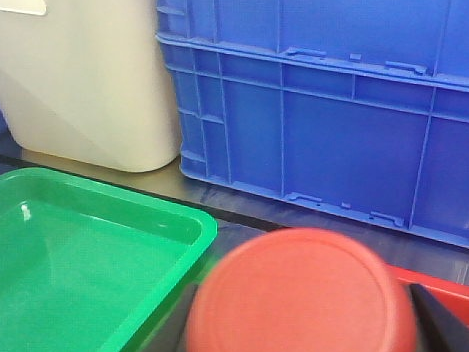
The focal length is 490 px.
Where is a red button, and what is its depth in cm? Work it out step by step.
Location: (300, 339)
Endpoints: (187, 337), (414, 337)
Span in the image = 414 - 187 = 227 px
Actual span: about 3.8 cm
Depth = focal length * actual span / span in the image = 490 * 3.8 / 227 = 8.2 cm
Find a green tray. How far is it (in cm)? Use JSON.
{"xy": [89, 260], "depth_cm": 46.6}
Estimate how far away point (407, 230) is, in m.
0.494
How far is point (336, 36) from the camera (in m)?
0.425
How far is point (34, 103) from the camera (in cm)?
56.1
